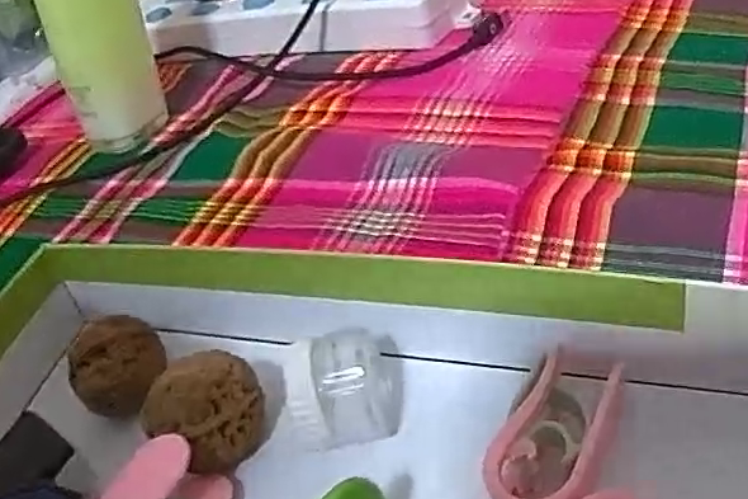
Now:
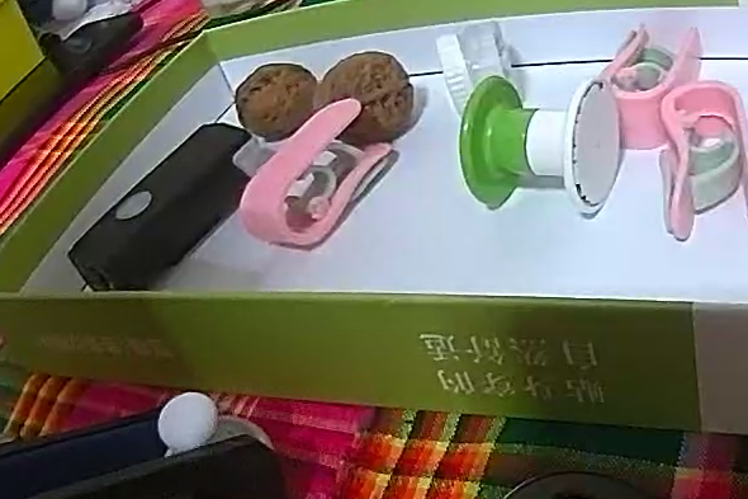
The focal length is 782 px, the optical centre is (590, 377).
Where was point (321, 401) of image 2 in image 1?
out of view
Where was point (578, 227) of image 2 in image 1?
out of view
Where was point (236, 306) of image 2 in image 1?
out of view
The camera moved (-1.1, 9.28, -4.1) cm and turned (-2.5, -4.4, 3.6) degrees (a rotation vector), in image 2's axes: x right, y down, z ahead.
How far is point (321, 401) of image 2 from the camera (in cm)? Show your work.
In image 1: out of view, so can't triangulate
Depth by eye ≈ 16.6 cm
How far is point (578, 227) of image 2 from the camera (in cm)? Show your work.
In image 1: out of view, so can't triangulate
Depth by eye ≈ 19.1 cm
